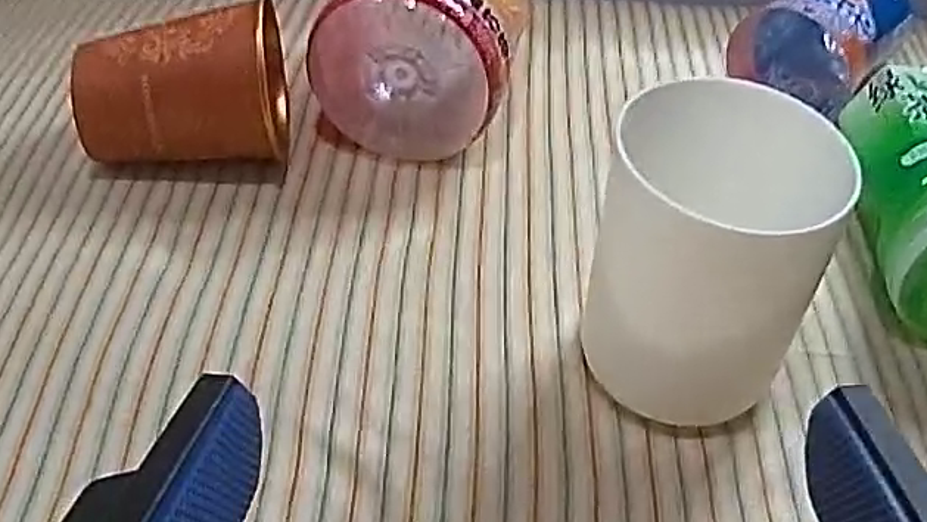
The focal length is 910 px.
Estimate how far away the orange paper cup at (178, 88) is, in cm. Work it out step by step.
Real span: about 5.7 cm
Endpoints: (177, 19), (180, 161)
Span in pixels = sqrt((180 - 177)^2 + (161 - 19)^2) = 142 px
Depth = focal length * real span / span in pixels = 910 * 5.7 / 142 = 36.5 cm
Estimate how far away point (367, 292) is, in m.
0.328
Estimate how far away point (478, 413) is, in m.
0.291
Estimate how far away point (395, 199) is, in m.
0.372
